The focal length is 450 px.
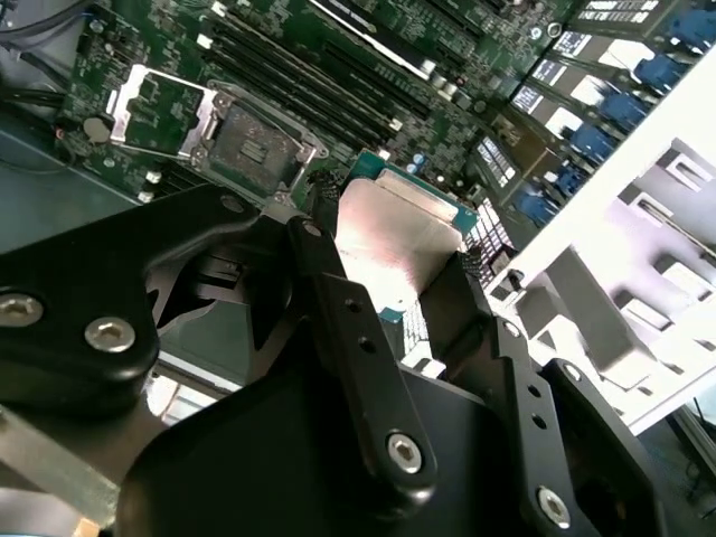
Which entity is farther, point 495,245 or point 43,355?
point 495,245

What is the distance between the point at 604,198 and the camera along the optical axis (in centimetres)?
20.2

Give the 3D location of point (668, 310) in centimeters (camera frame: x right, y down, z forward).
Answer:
(30.2, 4.3, 42.4)

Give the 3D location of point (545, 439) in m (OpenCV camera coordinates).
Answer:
(0.034, 0.031, 0.080)

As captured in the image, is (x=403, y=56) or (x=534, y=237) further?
(x=403, y=56)

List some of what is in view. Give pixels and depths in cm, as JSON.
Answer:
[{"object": "cpu", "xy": [392, 239], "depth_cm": 14.4}]

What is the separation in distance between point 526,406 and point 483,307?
4.5 centimetres

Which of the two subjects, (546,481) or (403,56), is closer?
(546,481)

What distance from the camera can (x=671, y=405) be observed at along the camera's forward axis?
0.500 meters

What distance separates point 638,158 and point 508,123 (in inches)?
4.27

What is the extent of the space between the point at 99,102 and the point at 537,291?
1.347 ft

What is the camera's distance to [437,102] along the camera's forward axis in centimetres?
32.7

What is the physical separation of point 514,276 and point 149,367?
0.198 meters

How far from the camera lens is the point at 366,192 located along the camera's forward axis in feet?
0.442

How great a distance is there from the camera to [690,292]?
0.403m

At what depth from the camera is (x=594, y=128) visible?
0.217 metres

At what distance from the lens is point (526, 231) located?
247 millimetres

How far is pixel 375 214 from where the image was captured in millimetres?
138
